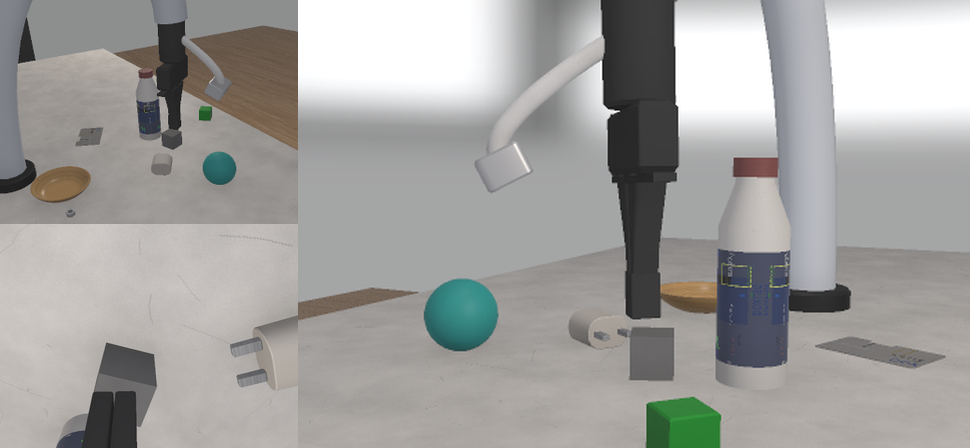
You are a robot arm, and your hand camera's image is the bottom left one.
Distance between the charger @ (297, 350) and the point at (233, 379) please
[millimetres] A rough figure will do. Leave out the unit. 48
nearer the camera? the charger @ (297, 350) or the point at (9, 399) charger @ (297, 350)
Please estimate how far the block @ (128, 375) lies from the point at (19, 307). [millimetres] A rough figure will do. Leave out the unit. 73
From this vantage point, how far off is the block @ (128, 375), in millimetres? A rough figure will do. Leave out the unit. 130
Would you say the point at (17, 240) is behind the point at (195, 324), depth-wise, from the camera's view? Nope.
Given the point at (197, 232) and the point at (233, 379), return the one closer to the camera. point at (197, 232)
